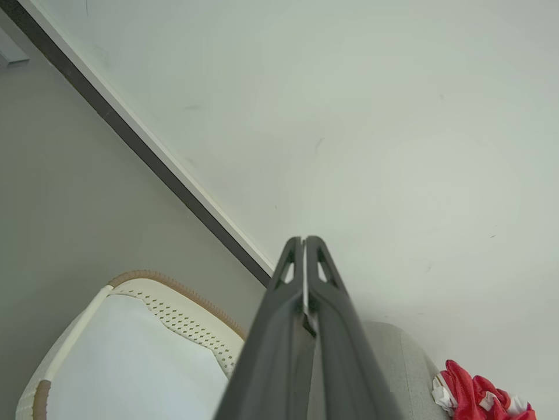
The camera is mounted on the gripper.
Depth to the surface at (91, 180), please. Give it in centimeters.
57.4cm
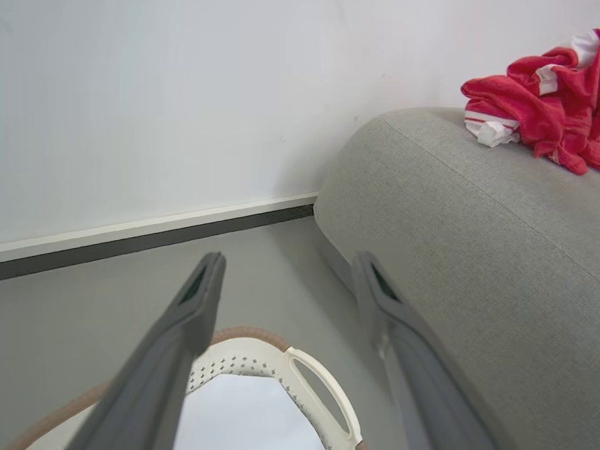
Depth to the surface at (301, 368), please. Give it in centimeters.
42.8cm
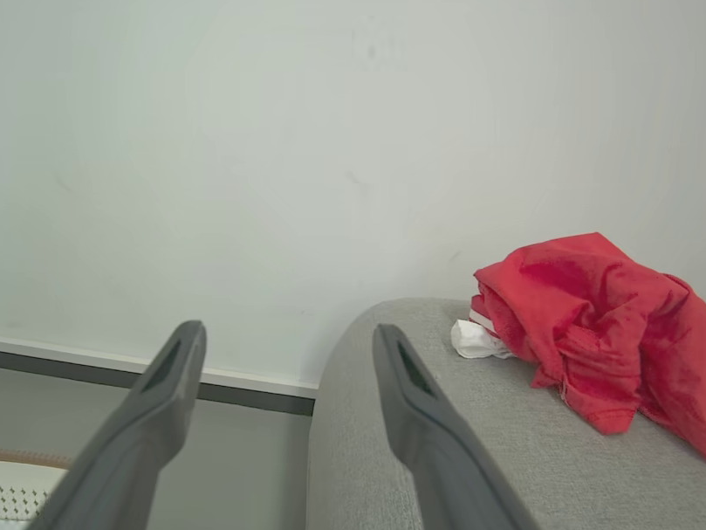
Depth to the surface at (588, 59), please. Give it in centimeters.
57.6cm
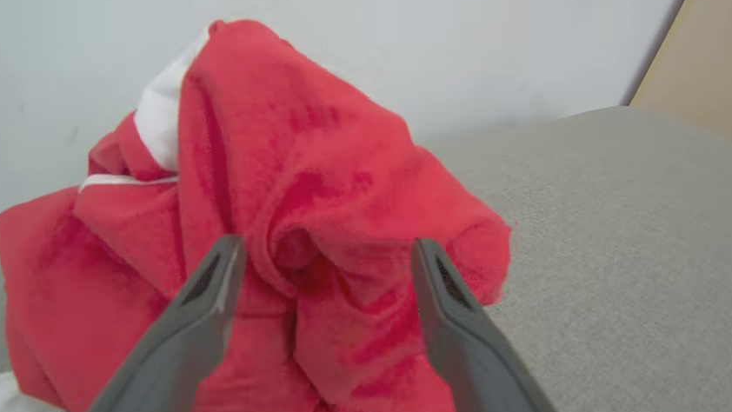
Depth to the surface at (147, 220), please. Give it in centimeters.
10.8cm
